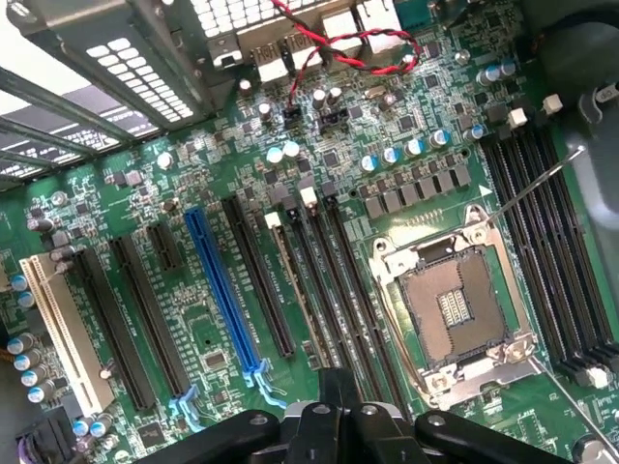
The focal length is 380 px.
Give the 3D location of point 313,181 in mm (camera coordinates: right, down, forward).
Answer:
(3, -29, 202)

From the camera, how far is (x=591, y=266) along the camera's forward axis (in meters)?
0.215

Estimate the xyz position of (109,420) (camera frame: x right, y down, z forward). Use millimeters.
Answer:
(-109, 101, 206)

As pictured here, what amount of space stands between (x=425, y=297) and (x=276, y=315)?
0.275 ft

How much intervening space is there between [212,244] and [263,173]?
4.7 centimetres

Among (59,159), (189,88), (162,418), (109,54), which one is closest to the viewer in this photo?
(109,54)

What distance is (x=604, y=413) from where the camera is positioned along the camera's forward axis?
22.6 cm

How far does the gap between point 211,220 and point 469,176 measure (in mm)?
145

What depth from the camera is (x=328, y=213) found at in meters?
0.206

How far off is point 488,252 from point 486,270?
0.033 ft

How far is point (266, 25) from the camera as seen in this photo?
0.553ft

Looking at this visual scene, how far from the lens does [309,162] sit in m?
0.208

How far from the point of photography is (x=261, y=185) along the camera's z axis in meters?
0.207

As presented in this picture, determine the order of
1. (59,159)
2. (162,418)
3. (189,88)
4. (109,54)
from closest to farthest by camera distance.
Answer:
(109,54)
(189,88)
(59,159)
(162,418)

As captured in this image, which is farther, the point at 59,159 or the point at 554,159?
the point at 554,159

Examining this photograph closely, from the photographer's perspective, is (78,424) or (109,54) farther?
(78,424)

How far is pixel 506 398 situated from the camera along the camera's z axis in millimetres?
222

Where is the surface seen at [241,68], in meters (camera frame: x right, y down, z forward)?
(-0.035, -0.087, 0.196)

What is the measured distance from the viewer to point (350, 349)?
0.213 metres

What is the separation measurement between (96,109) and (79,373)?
5.13 inches

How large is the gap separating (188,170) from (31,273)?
0.301 feet

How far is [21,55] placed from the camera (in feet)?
0.337
